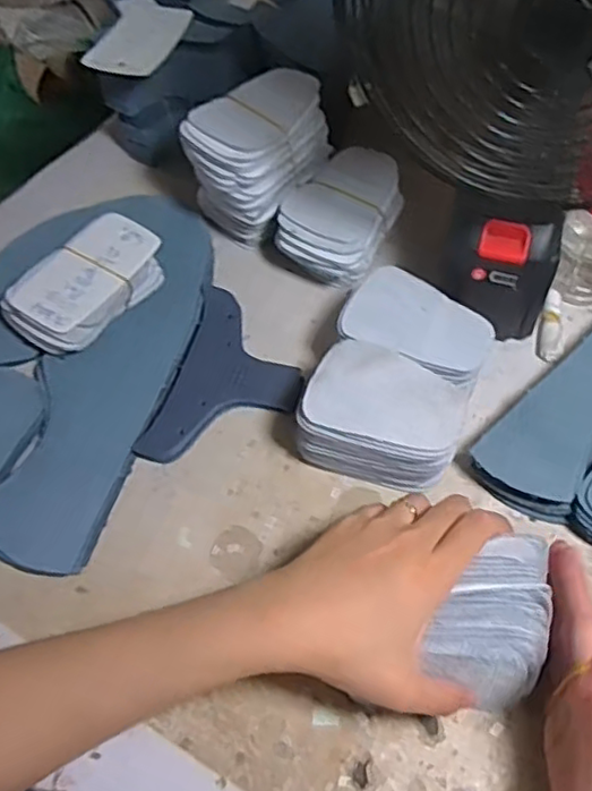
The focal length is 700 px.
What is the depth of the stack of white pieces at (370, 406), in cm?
44.1
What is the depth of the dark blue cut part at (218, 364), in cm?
48.3
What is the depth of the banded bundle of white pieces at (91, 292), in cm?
48.9
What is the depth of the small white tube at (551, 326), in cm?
52.2
